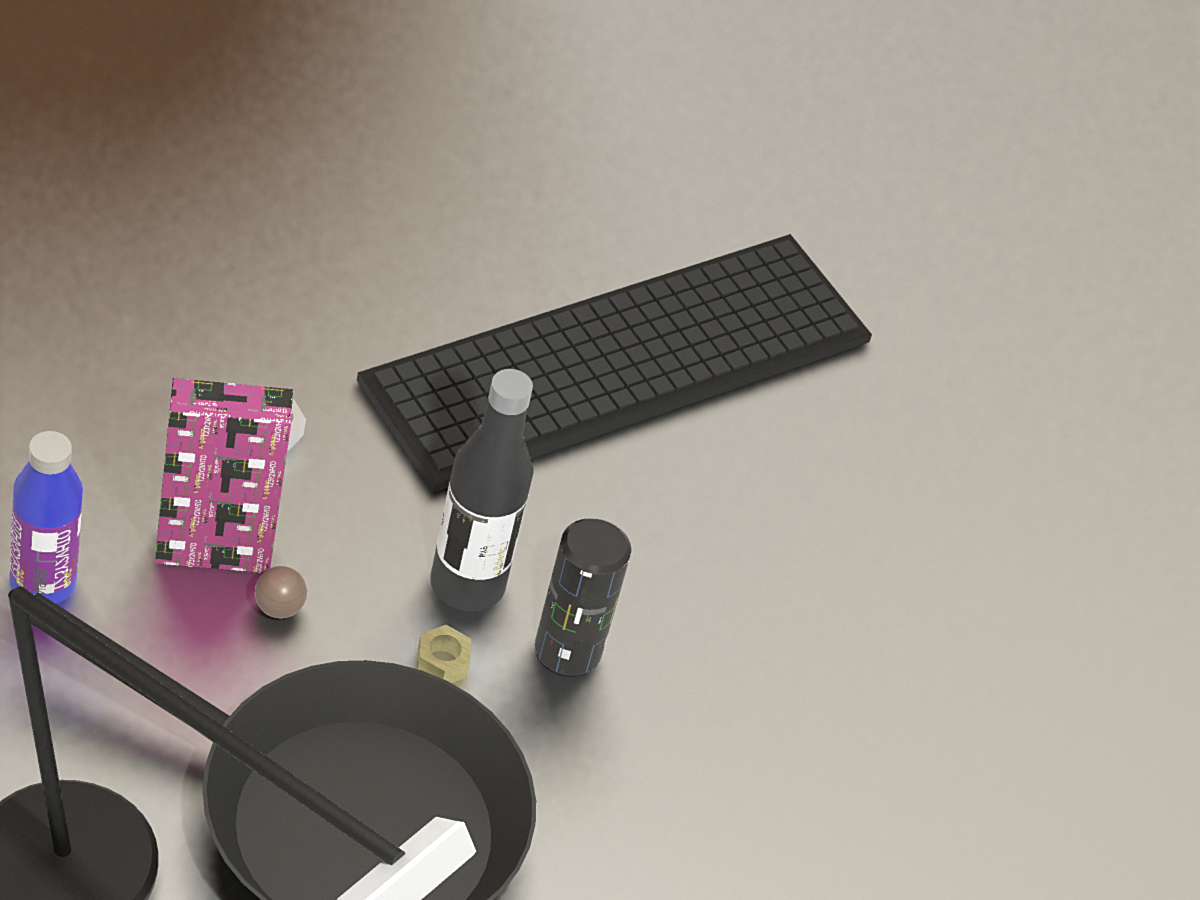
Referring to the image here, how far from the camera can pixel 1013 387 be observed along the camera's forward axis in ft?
8.584

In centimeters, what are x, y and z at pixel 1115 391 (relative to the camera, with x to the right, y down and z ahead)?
(44.7, -5.1, 263.5)

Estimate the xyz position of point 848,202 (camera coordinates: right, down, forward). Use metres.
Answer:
(0.224, -0.223, 2.734)

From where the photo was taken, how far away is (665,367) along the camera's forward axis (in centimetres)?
253.7

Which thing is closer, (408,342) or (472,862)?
(472,862)

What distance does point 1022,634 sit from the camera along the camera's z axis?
2435mm

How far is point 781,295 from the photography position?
261.8 centimetres

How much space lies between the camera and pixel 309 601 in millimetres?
2334

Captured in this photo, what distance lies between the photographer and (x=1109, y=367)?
265.3cm

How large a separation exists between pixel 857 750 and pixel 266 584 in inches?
18.47

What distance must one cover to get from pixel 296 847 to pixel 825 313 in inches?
28.33

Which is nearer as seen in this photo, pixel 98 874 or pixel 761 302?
pixel 98 874

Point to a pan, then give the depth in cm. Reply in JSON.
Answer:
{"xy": [364, 763], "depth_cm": 223.9}

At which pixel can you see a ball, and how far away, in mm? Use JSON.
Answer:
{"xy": [281, 592], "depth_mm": 2290}

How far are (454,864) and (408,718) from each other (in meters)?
0.439

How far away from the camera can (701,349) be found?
8.393ft

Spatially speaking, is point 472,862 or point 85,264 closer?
point 472,862

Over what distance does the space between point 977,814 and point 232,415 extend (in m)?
0.640

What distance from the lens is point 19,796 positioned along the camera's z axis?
7.062 feet
